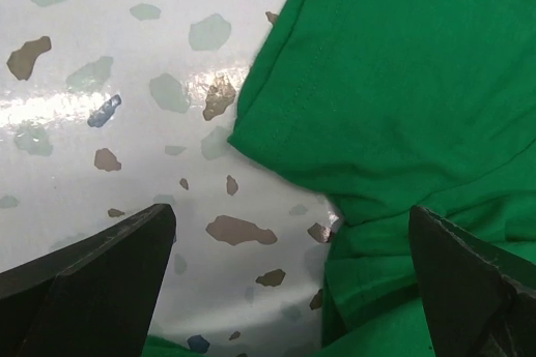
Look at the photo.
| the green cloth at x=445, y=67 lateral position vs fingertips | right: 7.4 cm |
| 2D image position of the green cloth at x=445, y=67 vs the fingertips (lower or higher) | higher |
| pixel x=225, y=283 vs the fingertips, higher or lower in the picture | lower |
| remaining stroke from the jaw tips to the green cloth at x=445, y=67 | 8.2 cm |
